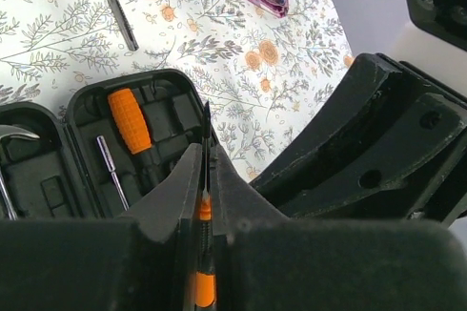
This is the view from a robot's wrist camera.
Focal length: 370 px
[INFO] remaining fingertip advance to the black-and-orange screwdriver at (128,115): 5.4 inches
[INFO] the case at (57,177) depth: 11.9 inches
[INFO] required lateral move for the black-and-orange screwdriver at (128,115): left
[INFO] end effector lateral offset to the case: 4.9 inches to the left
